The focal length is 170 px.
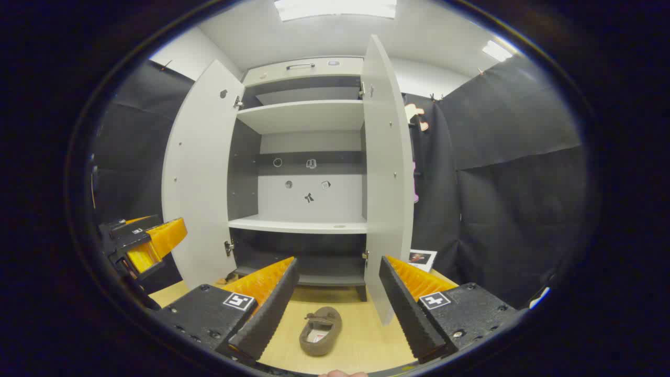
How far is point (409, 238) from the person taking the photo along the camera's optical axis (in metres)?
0.21

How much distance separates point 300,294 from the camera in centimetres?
49.8

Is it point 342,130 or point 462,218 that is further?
point 462,218

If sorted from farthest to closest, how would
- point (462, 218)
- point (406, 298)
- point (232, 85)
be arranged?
point (462, 218), point (232, 85), point (406, 298)

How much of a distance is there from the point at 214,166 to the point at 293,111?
354 mm

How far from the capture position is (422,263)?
60.8 centimetres

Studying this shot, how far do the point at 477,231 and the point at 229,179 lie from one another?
56.66 inches

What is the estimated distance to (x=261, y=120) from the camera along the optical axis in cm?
58.9

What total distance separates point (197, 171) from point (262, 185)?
42.4cm

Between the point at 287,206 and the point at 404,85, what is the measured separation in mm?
1431

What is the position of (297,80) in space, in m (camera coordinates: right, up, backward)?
(-0.156, 0.511, -0.516)

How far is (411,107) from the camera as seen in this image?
40.35 inches

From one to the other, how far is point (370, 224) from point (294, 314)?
403 mm

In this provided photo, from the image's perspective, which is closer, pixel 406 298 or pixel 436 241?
pixel 406 298

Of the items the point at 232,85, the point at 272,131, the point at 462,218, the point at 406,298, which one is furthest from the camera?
the point at 462,218

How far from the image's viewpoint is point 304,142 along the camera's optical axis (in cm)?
75.0

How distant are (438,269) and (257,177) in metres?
1.45

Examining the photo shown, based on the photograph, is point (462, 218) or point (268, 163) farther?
point (462, 218)

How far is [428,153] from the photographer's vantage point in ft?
3.27

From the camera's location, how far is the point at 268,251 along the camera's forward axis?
0.66 meters

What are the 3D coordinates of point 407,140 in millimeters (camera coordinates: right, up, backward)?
(103, 86, -216)

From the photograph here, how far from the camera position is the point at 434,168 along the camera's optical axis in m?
0.99

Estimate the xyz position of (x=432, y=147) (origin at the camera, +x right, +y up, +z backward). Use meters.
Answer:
(0.677, 0.360, -0.996)
